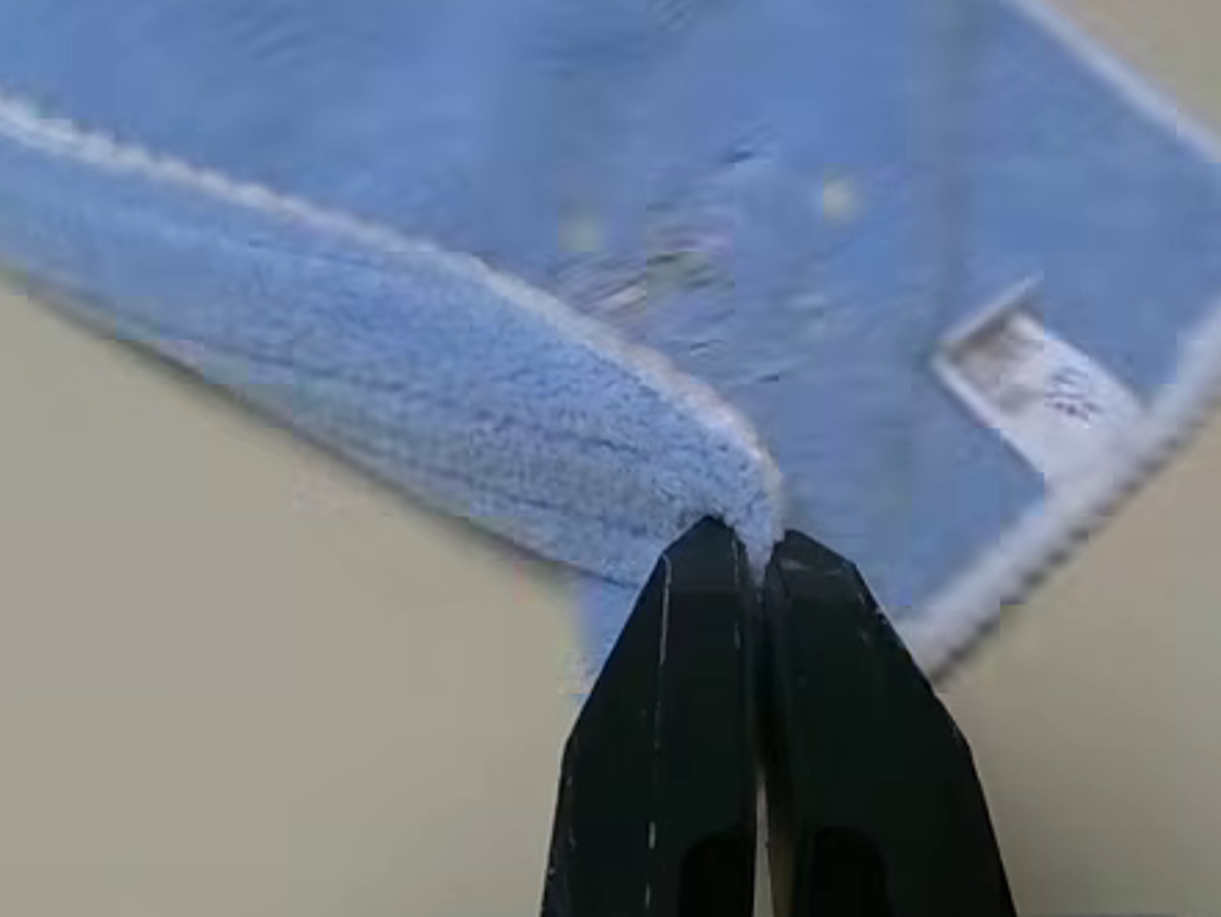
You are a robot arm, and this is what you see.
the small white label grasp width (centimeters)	3
